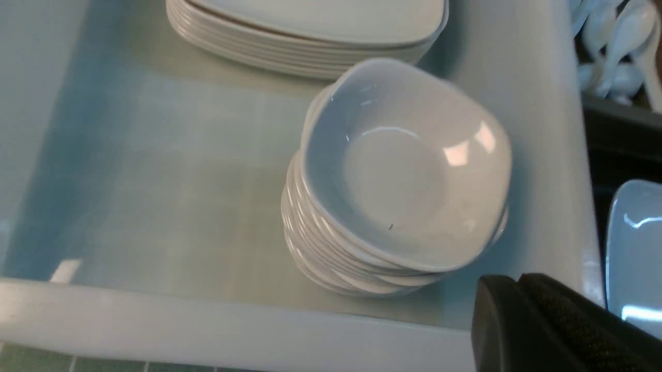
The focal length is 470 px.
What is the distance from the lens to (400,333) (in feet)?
0.784

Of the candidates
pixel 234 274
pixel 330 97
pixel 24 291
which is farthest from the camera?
pixel 234 274

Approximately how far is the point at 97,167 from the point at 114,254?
7.4 centimetres

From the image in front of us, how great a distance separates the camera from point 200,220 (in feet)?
1.239

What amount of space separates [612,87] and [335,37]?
324mm

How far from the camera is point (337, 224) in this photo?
0.256 m

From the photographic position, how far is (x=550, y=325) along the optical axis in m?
0.094

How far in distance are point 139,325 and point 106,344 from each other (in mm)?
16

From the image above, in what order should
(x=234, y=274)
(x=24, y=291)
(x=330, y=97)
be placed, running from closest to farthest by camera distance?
(x=24, y=291), (x=330, y=97), (x=234, y=274)

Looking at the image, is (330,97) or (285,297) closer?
(330,97)

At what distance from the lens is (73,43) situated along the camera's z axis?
1.332 feet

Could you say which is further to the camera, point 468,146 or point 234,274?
point 234,274

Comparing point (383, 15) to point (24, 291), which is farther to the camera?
point (383, 15)

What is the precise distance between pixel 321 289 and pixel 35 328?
0.213 metres

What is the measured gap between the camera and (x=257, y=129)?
1.371 feet

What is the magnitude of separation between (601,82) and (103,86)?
1.604 feet

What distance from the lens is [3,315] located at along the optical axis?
205mm

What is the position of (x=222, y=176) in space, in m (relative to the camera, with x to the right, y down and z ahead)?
(-0.093, -0.013, 0.395)

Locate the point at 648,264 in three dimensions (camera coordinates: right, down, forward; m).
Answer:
(0.308, 0.071, 0.458)

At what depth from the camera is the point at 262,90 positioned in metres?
0.433

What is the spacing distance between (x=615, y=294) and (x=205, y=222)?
377 millimetres

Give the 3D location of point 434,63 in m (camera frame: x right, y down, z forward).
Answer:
(0.102, -0.130, 0.471)

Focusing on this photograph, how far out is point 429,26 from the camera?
1.299 feet
